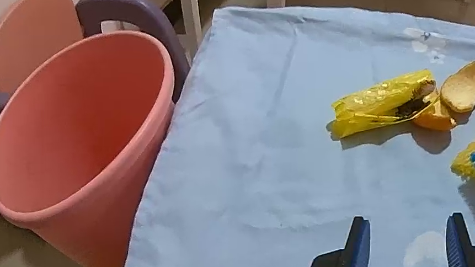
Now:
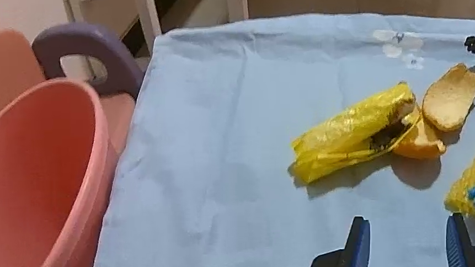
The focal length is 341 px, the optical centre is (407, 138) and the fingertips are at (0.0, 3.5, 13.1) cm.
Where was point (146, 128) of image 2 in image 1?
[206, 81]
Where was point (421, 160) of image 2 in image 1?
[436, 131]
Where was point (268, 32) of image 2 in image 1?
[316, 18]
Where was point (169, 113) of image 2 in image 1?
[227, 72]
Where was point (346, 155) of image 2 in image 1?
[377, 117]
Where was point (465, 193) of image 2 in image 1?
[468, 158]
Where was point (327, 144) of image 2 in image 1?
[362, 107]
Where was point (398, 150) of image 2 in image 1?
[417, 120]
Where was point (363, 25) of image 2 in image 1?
[397, 23]
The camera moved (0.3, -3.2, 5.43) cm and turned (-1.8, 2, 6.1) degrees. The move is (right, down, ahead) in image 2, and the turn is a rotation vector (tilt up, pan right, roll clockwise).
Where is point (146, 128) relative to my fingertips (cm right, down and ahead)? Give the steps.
In image 1: (206, 81)
Lens distortion: too large to triangulate
Depth by eye ≈ 20.1 cm
Right of the camera ≈ -19.7 cm
Down from the camera ≈ -0.7 cm
From the fingertips = (right, down, depth) - fingertips = (-19.7, -0.7, 20.1) - (0.0, 3.5, 13.1) = (-19.7, -4.2, 7.0) cm
Between the fingers? no
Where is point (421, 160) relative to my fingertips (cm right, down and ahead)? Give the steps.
In image 1: (436, 131)
Lens distortion: small
With the camera's turn undone = (436, 131) rotated by (1.8, -2, -6.1) degrees = (423, 118)
Shift in y = 118 - 160 = -42 px
Pixels from centre = 118 - 138 = -20 px
Depth = (focal length · move down - pixels from centre · move ahead) / shift = (341 · (-3.2) - (-20) · 5.43) / (-42) = (-1091.2 - (-108.6)) / (-42) = -982.6 / (-42) = 23.4 cm
Right of the camera = (x - centre x) · depth / focal length = (421 - 407) · 23.4 / 341 = 1.0 cm
Down from the camera = (y - centre y) · depth / focal length = (160 - 138) · 23.4 / 341 = 1.5 cm
From the fingertips = (right, down, depth) - fingertips = (1.0, 1.5, 23.4) - (0.0, 3.5, 13.1) = (1.0, -2.0, 10.3) cm
Between the fingers? no
